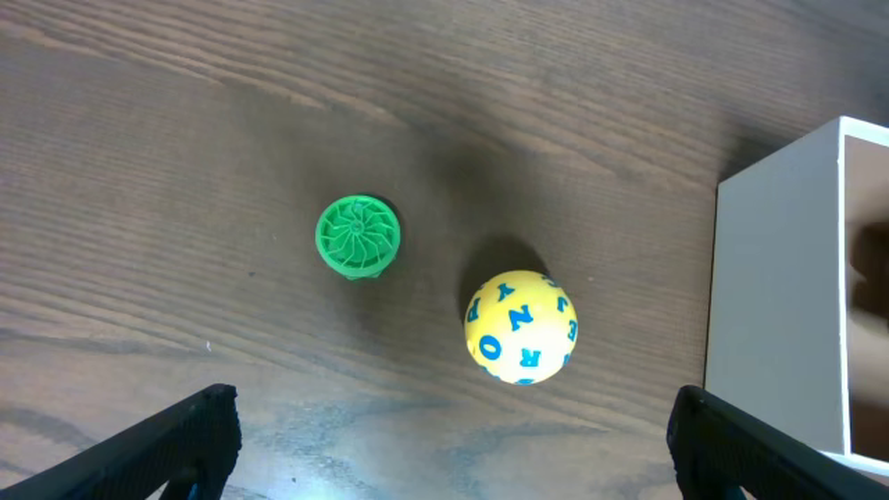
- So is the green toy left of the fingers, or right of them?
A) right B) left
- B
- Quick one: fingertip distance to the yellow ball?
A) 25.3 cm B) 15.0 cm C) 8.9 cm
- B
